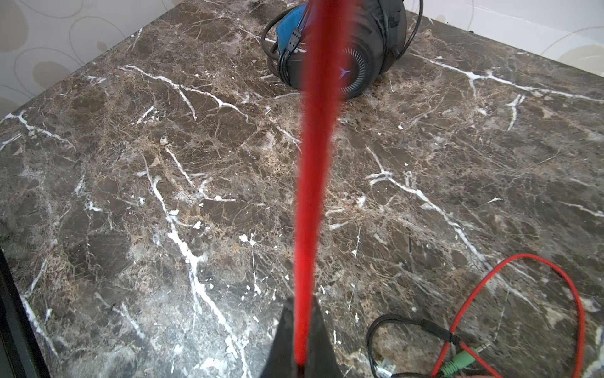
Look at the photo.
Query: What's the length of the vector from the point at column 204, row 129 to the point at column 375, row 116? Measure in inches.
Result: approximately 10.2 inches
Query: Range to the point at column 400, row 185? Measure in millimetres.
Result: approximately 262 millimetres
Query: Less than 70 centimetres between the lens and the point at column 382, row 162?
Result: yes
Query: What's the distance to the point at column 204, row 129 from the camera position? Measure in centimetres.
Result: approximately 32.7 centimetres
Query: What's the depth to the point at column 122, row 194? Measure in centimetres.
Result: approximately 29.3 centimetres
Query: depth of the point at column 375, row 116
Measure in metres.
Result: approximately 0.308 metres
